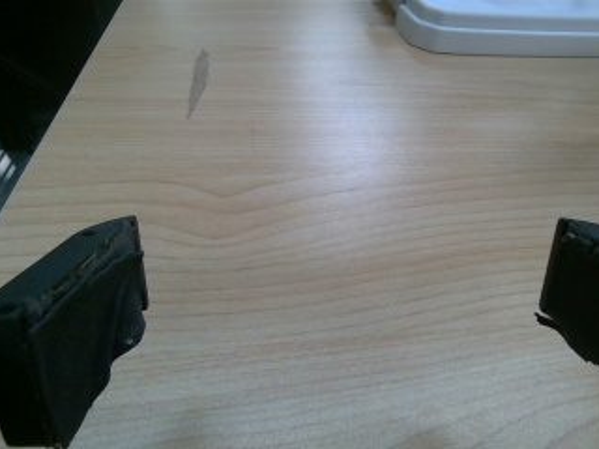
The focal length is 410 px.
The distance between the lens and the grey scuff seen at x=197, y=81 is 25 centimeters.
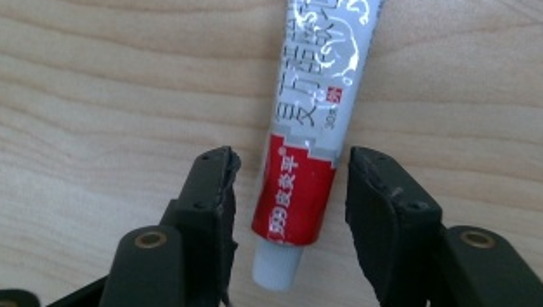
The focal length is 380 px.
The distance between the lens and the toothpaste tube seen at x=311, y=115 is 8 centimeters.
